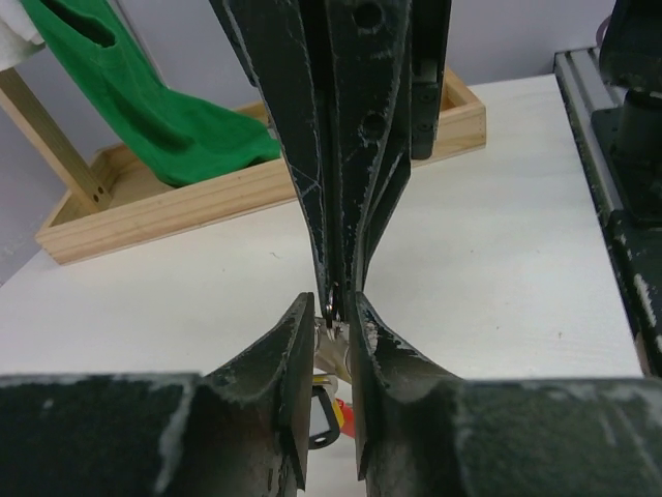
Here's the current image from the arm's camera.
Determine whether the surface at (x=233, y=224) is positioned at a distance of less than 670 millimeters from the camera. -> Yes
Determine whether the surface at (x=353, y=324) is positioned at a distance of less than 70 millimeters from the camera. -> No
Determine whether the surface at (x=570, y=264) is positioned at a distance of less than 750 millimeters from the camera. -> Yes
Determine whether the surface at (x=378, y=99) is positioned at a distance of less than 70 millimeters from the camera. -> No
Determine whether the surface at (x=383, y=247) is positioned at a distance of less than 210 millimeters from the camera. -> No
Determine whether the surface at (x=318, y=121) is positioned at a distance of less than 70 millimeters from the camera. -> No
